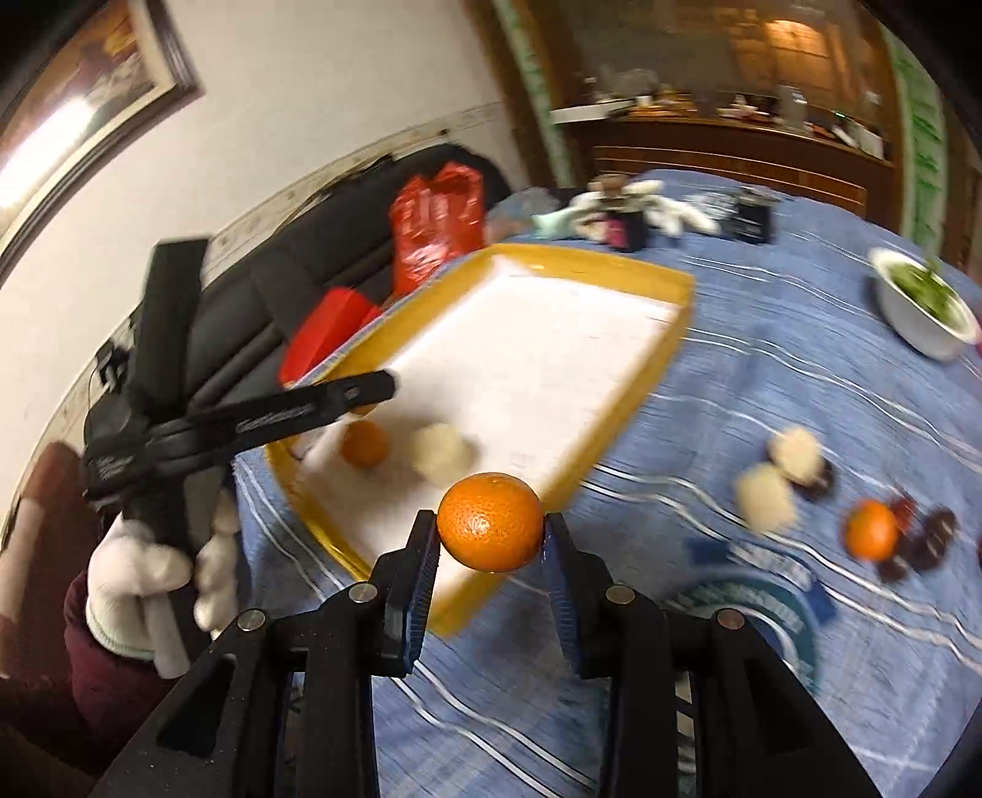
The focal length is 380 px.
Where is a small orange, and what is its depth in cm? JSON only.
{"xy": [366, 441], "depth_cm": 26.6}
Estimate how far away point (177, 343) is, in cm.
11.5
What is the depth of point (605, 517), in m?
0.20
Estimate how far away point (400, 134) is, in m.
1.16
